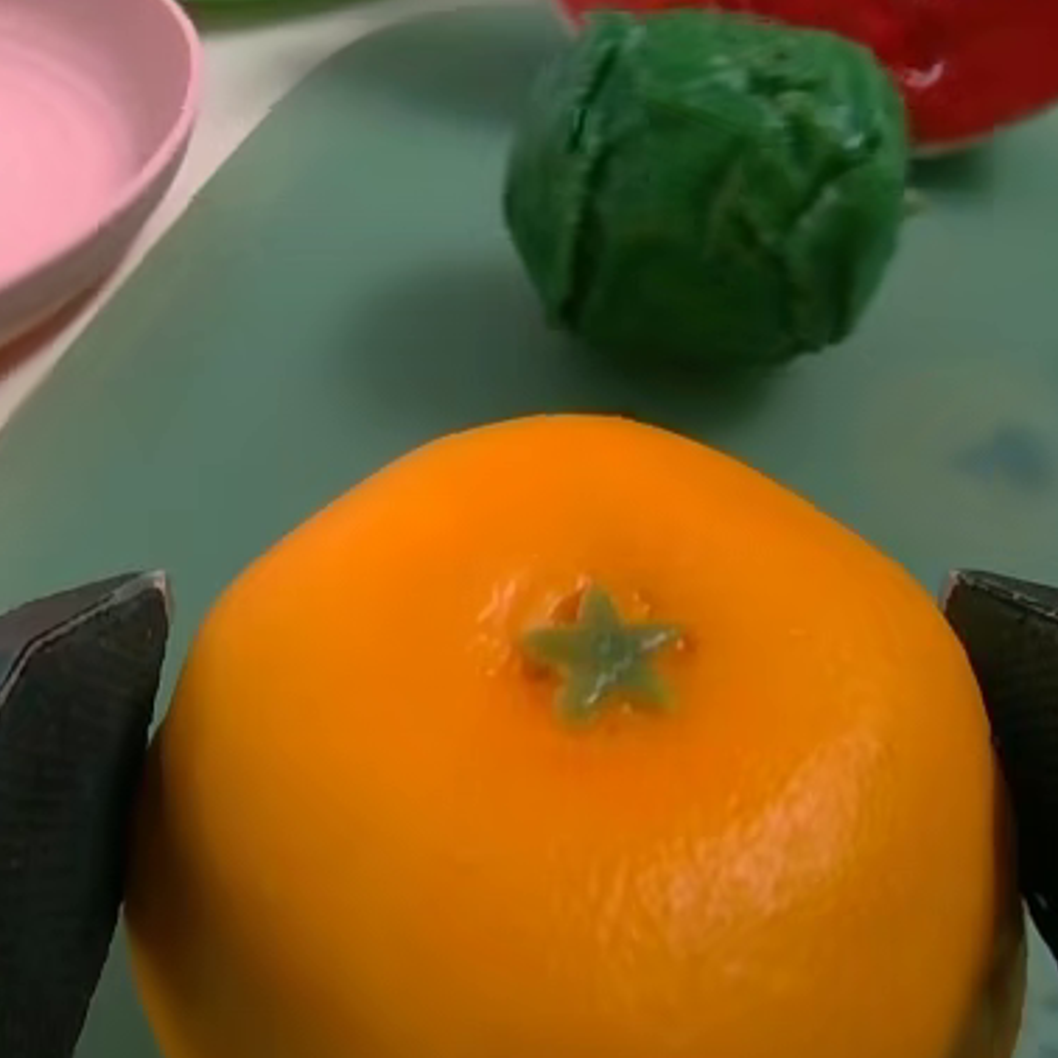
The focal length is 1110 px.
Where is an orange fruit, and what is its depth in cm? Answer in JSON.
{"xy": [580, 821], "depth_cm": 6.9}
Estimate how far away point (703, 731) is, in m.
0.073
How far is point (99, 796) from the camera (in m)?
0.084
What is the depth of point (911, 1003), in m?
0.068
